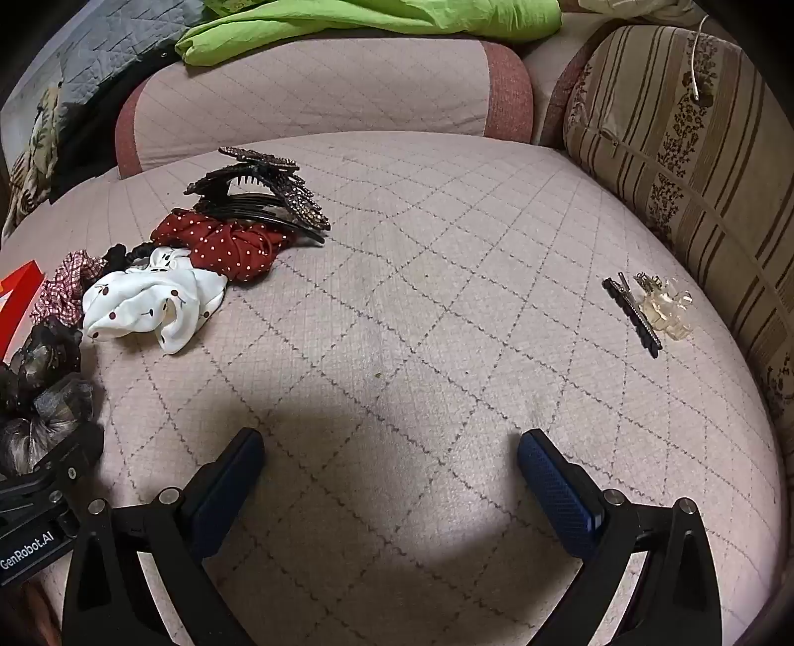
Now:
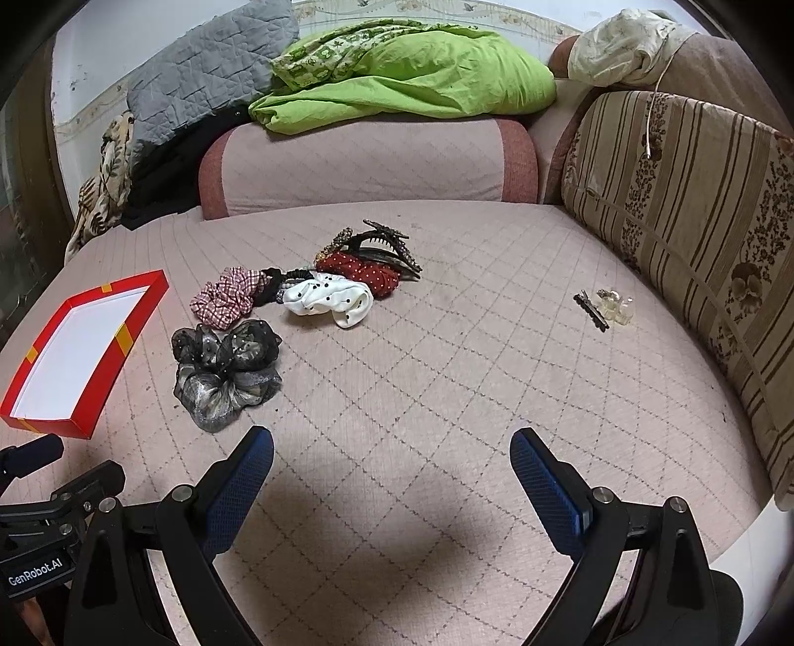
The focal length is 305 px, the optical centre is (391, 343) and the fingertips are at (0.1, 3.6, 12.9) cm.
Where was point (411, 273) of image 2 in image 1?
[309, 233]
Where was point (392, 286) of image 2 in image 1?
[262, 264]
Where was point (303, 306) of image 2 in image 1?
[86, 330]
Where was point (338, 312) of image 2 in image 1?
[146, 332]
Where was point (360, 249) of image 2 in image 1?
[233, 198]
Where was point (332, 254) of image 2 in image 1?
[167, 216]
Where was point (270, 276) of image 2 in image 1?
[105, 261]
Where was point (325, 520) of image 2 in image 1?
out of view
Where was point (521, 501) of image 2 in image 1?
out of view
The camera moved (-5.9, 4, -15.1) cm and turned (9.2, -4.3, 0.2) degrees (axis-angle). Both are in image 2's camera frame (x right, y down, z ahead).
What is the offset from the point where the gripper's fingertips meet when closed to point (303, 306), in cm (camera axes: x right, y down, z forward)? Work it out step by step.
In image 1: (86, 330)
Lens distortion: too large to triangulate
Estimated depth ≈ 25.9 cm
Right of the camera ≈ -7.7 cm
Down from the camera ≈ -3.2 cm
From the fingertips = (right, down, depth) − fingertips = (-7.7, -3.2, 25.9) − (0.1, 3.6, 12.9) = (-7.8, -6.8, 13.0) cm
Between the fingers? no
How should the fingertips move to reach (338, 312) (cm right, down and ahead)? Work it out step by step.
In image 1: (146, 332)
Lens distortion: too large to triangulate
Estimated depth ≈ 27.9 cm
Right of the camera ≈ -5.0 cm
Down from the camera ≈ -2.8 cm
From the fingertips = (right, down, depth) − fingertips = (-5.0, -2.8, 27.9) − (0.1, 3.6, 12.9) = (-5.1, -6.4, 15.0) cm
Between the fingers? no
